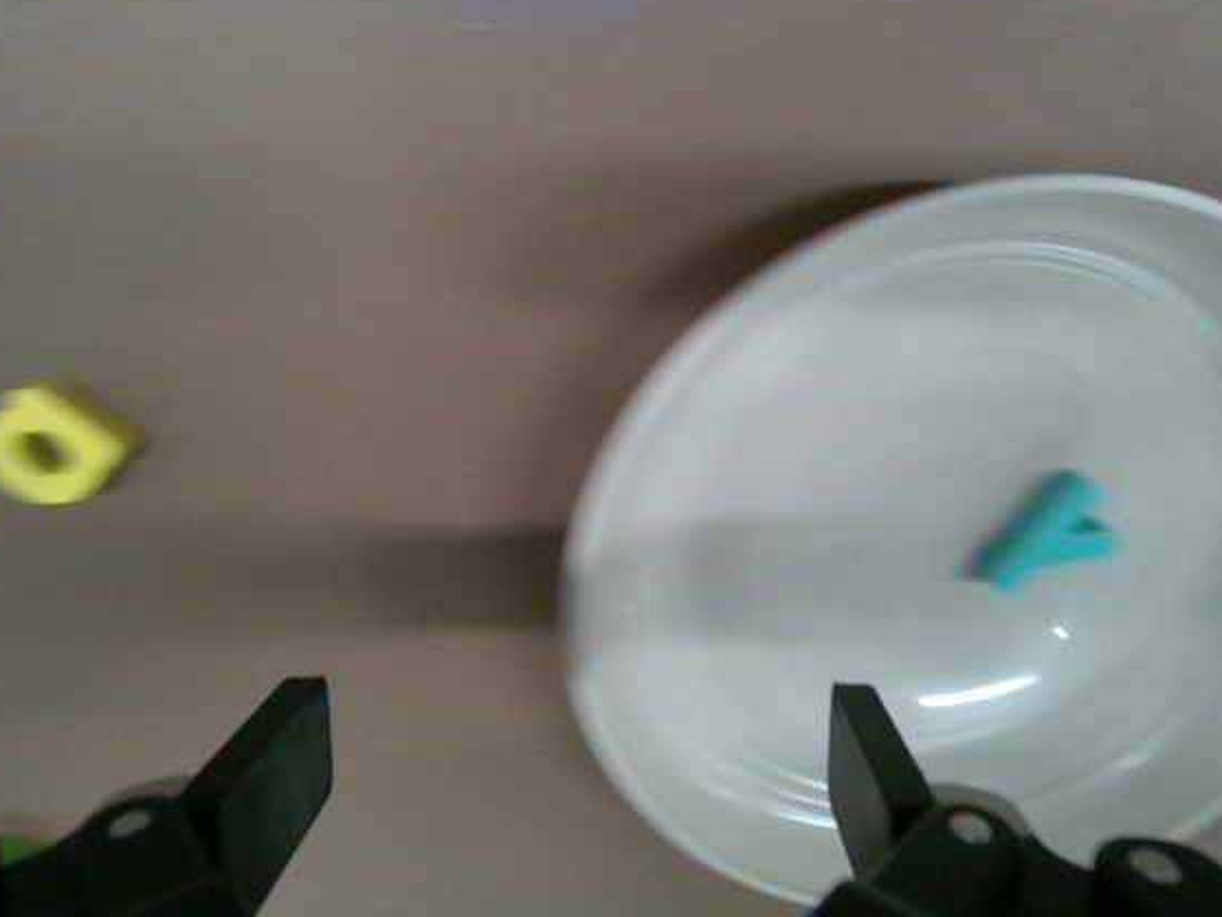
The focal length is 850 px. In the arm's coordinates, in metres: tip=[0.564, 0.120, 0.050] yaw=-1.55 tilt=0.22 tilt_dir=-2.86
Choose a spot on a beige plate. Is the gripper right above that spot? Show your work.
Beige plate: at (662, 412)
Going straight down, the gripper lands at: (586, 621)
Error right in the picture: about 0.018 m
Error up in the picture: about 0.048 m
Picture right, in the arm's axes = (cos(yaw), sin(yaw)) = (cos(-1.55), sin(-1.55)) = (0.021, -1.000)
Picture up, in the arm's axes = (-sin(yaw), cos(yaw)) = (1.000, 0.021)
Move = error right * picture right + error up * picture up = 0.018 * (0.021, -1.000) + 0.048 * (1.000, 0.021) = (0.048, -0.017) m
New position = tip + move = (0.564, 0.120) + (0.048, -0.017) = (0.612, 0.103) m
Length of the move = sqrt(0.048^2 + (-0.017)^2) = 0.051 m
Lined up (within 0.02 m)? 0.051 >= 0.02, so no
